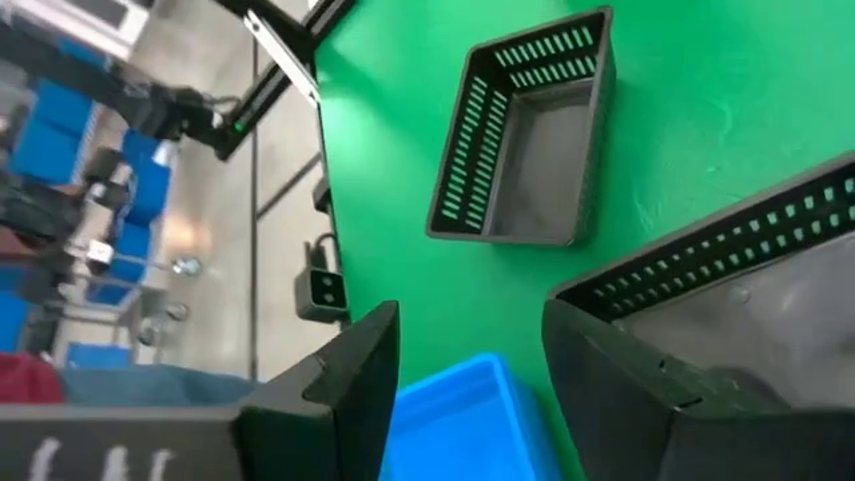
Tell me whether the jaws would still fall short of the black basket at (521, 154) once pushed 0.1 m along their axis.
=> yes
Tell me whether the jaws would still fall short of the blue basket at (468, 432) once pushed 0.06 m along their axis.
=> yes
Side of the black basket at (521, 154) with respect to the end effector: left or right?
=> right
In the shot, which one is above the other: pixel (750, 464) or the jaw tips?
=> the jaw tips
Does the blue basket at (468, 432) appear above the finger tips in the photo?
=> no
